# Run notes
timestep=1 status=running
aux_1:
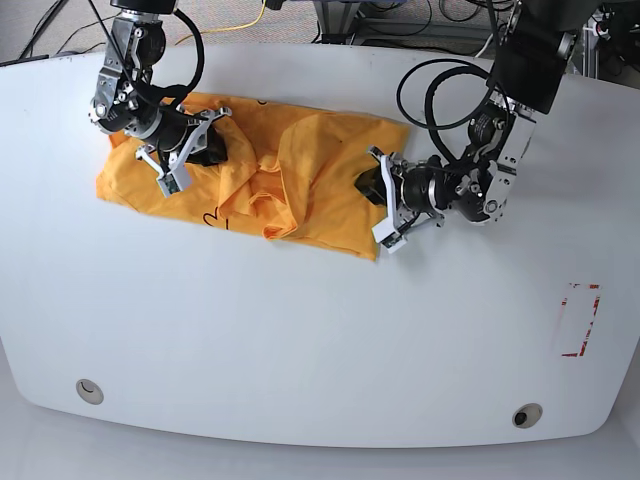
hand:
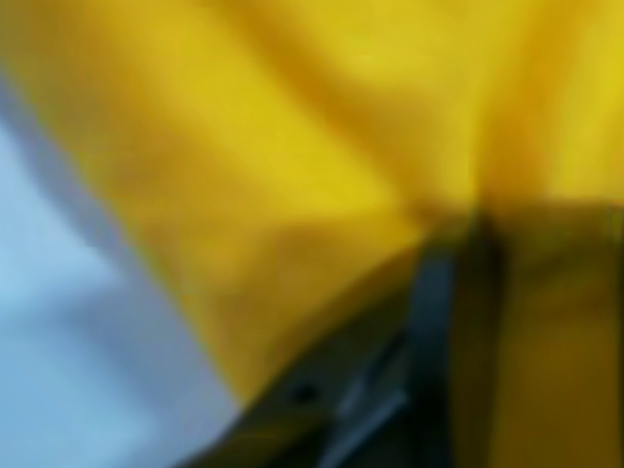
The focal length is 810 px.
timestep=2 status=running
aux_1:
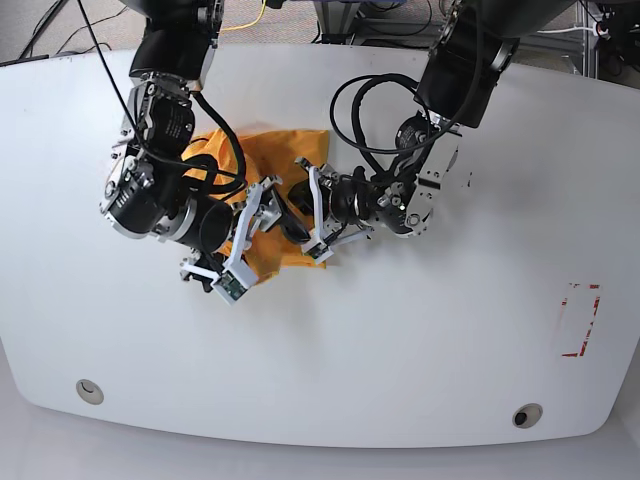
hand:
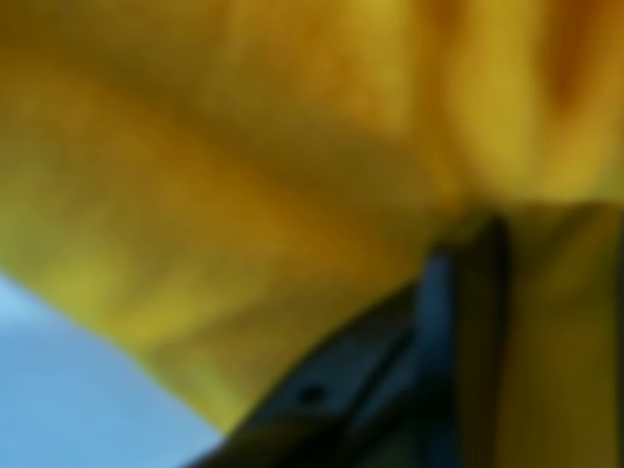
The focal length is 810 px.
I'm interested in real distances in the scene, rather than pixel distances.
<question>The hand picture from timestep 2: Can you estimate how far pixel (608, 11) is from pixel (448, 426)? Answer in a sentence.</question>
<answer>They're about 7.0 cm apart.</answer>
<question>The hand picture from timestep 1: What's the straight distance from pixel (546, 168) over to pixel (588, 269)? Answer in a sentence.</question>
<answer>That's roughly 1.6 cm.</answer>
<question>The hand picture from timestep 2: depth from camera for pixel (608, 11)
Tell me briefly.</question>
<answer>11.9 cm or so.</answer>
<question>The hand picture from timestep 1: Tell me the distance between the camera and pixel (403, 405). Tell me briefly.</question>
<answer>8.7 cm or so.</answer>
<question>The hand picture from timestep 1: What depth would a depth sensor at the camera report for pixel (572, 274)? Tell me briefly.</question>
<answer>Maybe 11.2 cm.</answer>
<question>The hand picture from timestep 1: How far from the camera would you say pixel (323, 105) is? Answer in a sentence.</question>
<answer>I'd estimate 11.1 cm.</answer>
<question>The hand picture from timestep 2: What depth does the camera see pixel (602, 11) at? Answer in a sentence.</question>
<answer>The depth is 11.9 cm.</answer>
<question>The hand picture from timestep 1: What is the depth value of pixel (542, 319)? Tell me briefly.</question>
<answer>Close to 11.2 cm.</answer>
